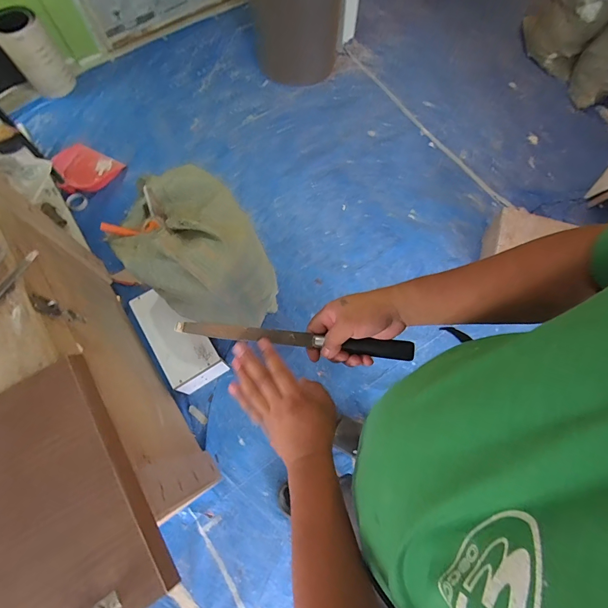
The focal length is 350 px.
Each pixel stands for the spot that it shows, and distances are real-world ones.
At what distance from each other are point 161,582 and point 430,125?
2.036 m

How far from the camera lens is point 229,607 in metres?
1.107

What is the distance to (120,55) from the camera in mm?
1995

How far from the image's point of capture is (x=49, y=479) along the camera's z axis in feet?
1.770

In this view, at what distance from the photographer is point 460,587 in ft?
0.649

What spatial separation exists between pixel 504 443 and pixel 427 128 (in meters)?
1.924

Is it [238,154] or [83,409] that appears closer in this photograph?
[83,409]

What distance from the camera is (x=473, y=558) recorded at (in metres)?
0.204

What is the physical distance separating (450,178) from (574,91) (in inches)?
29.23

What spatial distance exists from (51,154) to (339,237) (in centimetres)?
149.4

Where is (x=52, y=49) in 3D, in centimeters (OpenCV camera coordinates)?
(-126.4, -127.6, 176.0)

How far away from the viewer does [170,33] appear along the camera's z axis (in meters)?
2.111

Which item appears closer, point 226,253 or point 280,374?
point 280,374

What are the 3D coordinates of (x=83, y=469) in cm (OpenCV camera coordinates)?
(-34.3, 25.8, 54.7)

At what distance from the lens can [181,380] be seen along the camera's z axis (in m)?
1.170

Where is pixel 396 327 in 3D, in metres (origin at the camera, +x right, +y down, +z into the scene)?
(0.115, 0.029, 0.437)

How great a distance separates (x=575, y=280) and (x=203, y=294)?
77.9 centimetres

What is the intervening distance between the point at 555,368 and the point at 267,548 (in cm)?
125.5

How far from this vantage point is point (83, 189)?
1.604 m

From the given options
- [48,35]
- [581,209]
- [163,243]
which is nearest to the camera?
[163,243]

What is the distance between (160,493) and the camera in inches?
26.97

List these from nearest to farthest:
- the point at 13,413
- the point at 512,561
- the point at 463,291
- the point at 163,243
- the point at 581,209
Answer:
the point at 512,561, the point at 463,291, the point at 13,413, the point at 163,243, the point at 581,209

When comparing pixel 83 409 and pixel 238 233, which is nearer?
pixel 83 409
